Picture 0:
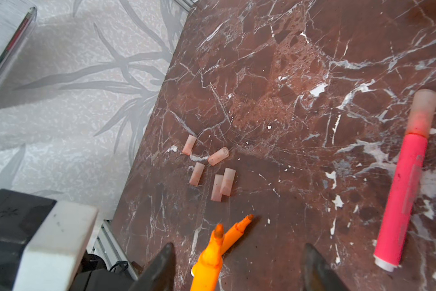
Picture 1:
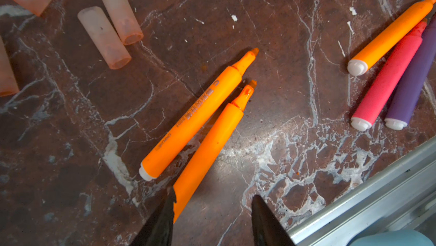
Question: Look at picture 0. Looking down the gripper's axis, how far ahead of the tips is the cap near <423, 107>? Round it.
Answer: The cap near <423, 107> is 10cm ahead.

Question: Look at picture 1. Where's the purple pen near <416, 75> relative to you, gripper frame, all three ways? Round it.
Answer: Should be 19cm to the right, 4cm up and 10cm forward.

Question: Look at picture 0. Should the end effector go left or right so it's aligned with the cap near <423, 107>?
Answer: Looks like right.

